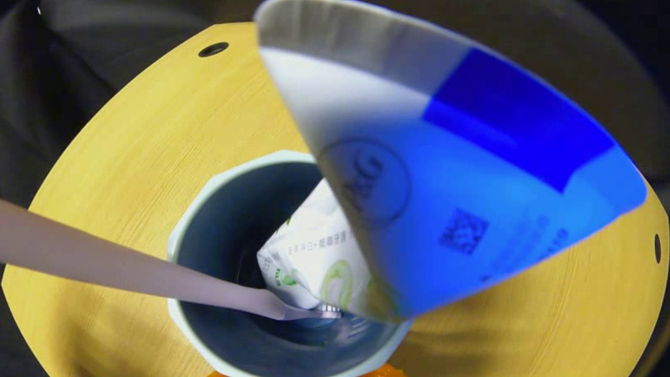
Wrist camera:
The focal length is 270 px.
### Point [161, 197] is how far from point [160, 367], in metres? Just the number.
0.180

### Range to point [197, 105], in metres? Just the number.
0.269

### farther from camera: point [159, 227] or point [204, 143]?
point [204, 143]

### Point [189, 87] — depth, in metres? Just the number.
0.287

